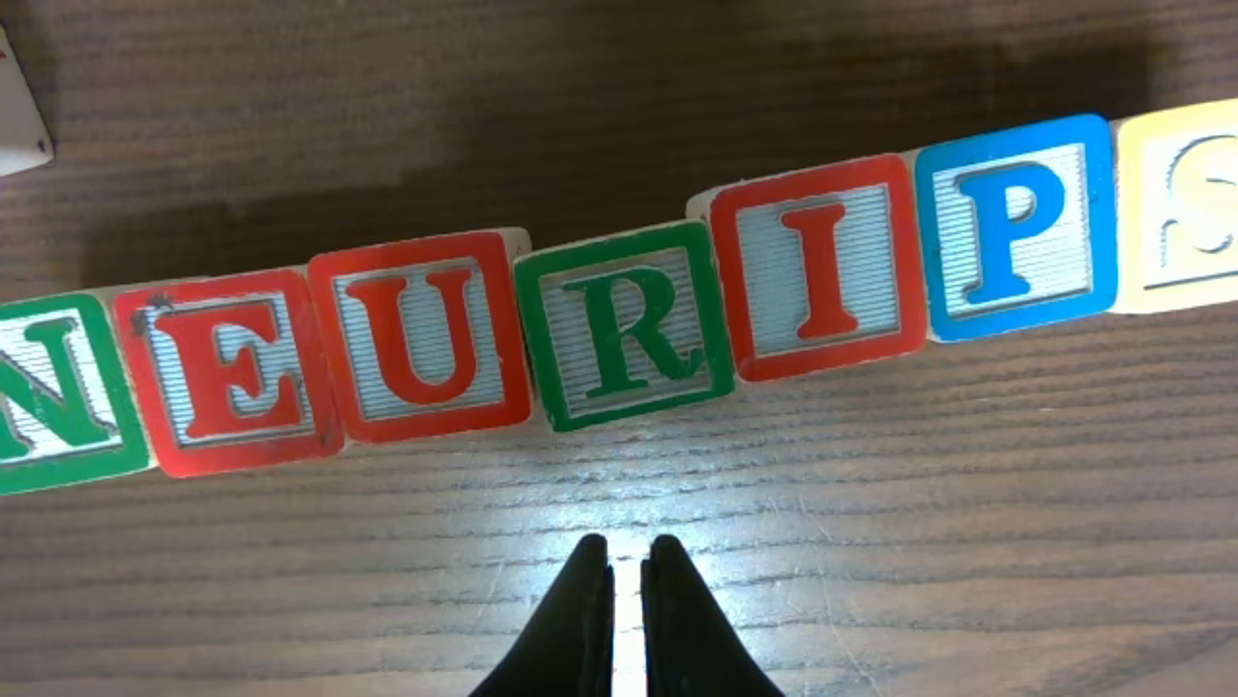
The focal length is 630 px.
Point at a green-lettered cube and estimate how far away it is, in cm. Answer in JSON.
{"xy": [70, 428], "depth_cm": 9.7}
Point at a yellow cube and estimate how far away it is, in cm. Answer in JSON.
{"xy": [1180, 142], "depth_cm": 9.2}
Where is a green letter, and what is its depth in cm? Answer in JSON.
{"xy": [654, 283], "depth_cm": 9.4}
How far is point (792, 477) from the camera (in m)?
0.133
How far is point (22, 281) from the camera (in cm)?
12.2
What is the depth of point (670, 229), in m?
0.092
